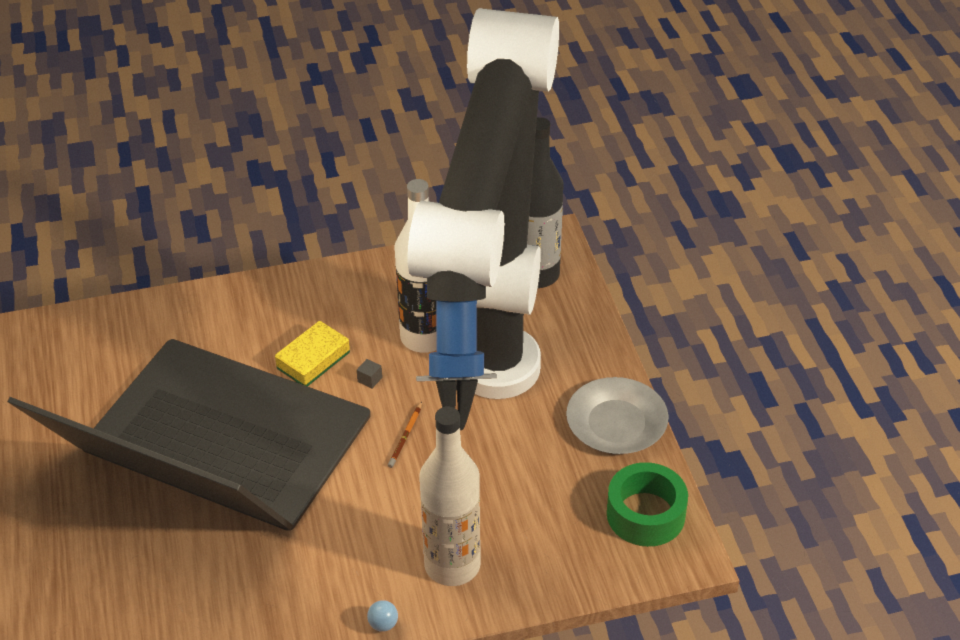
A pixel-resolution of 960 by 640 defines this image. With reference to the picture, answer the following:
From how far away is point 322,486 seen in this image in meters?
2.17

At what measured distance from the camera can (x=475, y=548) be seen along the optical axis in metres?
2.02

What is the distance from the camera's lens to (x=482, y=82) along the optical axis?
2.00 m

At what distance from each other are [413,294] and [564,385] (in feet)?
0.87

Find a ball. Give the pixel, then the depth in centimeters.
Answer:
(382, 615), 197.8 centimeters

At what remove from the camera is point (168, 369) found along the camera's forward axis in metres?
2.32

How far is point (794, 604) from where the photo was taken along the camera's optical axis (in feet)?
9.00

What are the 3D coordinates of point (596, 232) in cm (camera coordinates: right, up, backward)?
(26.1, 19.6, -344.4)

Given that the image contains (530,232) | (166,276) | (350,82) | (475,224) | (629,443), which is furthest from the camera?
(350,82)

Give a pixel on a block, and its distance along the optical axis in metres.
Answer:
(369, 373), 2.290 metres

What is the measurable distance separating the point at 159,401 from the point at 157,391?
0.068ft

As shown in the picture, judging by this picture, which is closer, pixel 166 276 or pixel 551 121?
pixel 166 276

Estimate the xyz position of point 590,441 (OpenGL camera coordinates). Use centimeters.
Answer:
(15.9, -17.4, -220.9)

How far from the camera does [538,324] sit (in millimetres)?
2397

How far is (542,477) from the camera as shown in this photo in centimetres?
218.2

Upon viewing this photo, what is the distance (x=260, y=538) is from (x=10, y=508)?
1.178 feet

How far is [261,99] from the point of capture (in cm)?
379.9

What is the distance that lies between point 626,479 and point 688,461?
0.88 metres

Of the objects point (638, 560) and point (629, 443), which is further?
point (629, 443)
